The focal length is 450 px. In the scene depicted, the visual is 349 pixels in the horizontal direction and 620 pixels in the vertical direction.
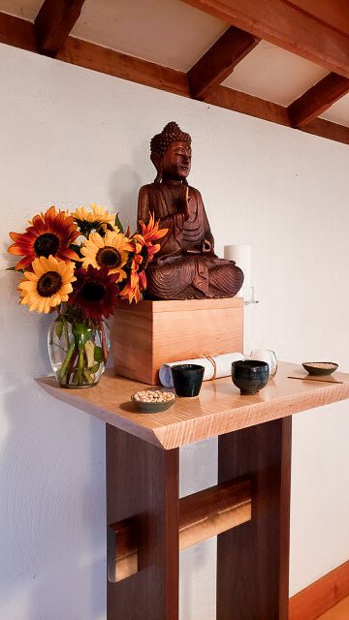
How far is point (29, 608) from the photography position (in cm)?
120

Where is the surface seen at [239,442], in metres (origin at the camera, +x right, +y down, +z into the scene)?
(0.19, 0.39, 1.34)

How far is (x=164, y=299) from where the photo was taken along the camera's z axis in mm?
1061

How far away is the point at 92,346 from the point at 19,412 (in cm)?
32

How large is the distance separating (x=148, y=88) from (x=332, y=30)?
0.57m

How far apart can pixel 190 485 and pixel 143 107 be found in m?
1.23

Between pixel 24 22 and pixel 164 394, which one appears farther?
pixel 24 22

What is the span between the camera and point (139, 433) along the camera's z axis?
0.79 meters

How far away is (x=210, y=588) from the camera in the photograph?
1583 mm

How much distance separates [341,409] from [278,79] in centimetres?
141

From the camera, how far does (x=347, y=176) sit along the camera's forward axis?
204 centimetres

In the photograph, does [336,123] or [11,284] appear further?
[336,123]

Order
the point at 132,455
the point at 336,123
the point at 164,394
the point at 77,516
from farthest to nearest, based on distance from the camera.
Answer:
the point at 336,123 > the point at 77,516 > the point at 132,455 > the point at 164,394

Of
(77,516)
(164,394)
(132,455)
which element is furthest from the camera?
(77,516)

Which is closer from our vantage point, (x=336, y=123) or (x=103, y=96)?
(x=103, y=96)

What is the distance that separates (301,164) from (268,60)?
0.47m

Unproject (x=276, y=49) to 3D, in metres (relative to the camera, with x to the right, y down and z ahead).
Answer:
(0.32, -0.82, 1.43)

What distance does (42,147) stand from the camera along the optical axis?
1.18 m

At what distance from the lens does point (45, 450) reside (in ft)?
3.99

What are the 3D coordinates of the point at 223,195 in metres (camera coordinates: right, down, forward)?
(0.17, -0.40, 1.59)

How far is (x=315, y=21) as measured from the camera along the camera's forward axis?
1308 millimetres

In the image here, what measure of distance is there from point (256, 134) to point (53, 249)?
1.03 m

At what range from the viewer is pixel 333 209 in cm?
199
